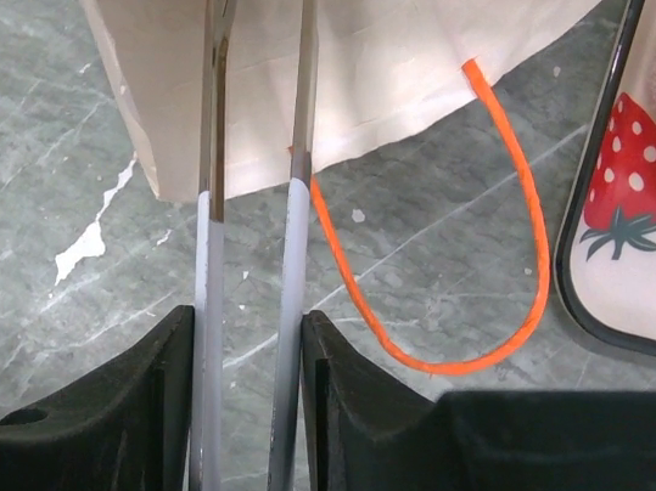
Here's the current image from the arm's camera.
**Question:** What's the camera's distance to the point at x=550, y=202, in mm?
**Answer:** 300 millimeters

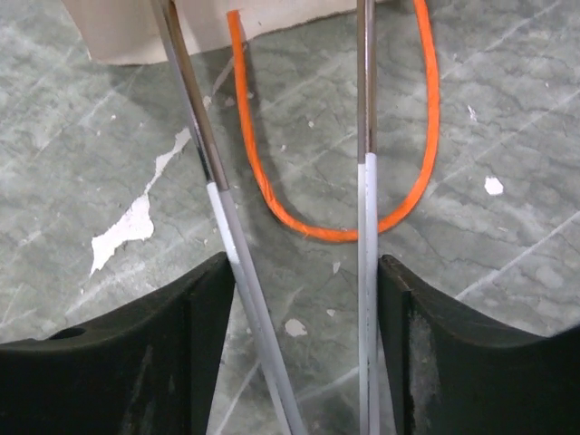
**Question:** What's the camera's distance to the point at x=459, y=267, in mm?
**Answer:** 146 millimeters

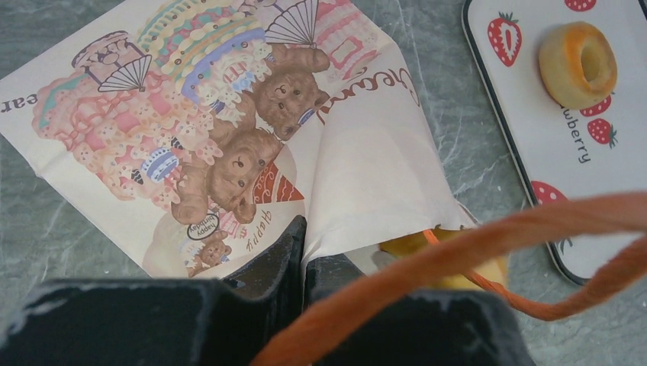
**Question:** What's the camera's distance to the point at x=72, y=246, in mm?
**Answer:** 279 millimeters

